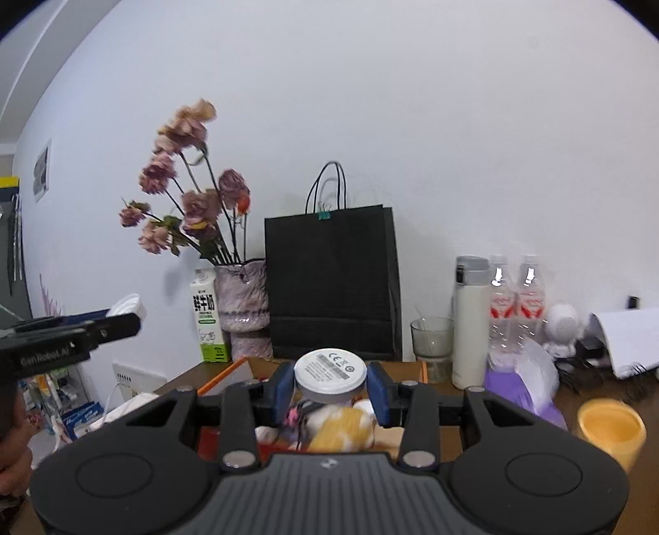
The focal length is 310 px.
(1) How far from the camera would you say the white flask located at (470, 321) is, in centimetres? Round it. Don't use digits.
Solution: forty-five centimetres
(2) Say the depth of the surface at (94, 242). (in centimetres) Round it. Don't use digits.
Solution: ninety-six centimetres
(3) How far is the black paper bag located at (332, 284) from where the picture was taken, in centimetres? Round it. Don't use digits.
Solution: fifty-five centimetres
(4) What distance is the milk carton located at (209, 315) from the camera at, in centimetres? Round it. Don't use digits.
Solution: sixty-eight centimetres
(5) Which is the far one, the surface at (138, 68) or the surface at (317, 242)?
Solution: the surface at (138, 68)
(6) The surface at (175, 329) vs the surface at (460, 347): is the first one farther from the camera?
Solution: yes
